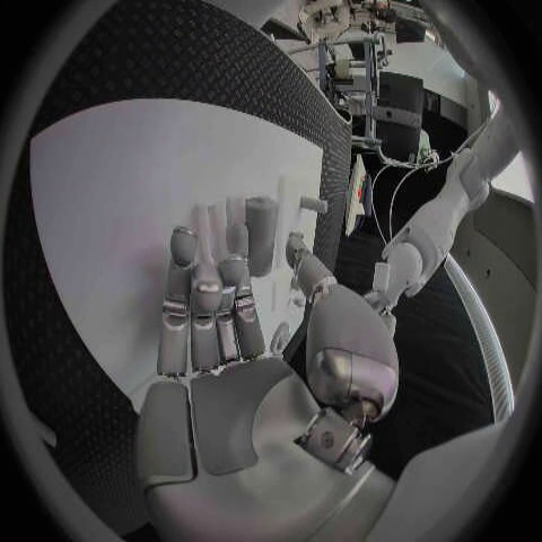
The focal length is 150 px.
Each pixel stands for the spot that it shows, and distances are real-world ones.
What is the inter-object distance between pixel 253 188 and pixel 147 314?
0.445 ft

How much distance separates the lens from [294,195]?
21.4 cm

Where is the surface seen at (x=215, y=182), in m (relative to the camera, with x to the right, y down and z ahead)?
(-0.043, -0.058, 0.114)

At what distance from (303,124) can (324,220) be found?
0.689 ft

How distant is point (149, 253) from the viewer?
87 mm

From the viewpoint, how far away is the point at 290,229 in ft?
0.754

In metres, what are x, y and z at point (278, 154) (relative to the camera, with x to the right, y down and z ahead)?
(0.014, -0.113, 0.164)

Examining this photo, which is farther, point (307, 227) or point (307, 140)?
point (307, 227)

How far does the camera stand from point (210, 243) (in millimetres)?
126

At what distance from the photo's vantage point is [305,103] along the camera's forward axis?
0.185 metres

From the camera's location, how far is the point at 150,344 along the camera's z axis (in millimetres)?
100

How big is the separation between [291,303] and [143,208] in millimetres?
296

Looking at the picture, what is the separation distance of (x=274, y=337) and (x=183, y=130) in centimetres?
29.6

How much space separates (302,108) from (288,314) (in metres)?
0.316

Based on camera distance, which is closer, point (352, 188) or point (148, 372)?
point (148, 372)

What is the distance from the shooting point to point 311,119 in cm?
20.8

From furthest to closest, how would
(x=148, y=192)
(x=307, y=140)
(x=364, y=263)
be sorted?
(x=364, y=263)
(x=307, y=140)
(x=148, y=192)

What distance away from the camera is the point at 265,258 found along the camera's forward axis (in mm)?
141

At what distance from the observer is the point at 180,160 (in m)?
0.086

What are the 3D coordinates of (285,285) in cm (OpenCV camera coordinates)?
(3.3, 2.2, 27.0)

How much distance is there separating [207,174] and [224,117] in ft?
0.142

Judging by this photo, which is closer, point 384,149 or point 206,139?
point 206,139

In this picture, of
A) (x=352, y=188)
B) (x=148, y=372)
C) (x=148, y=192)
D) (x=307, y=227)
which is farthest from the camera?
(x=352, y=188)
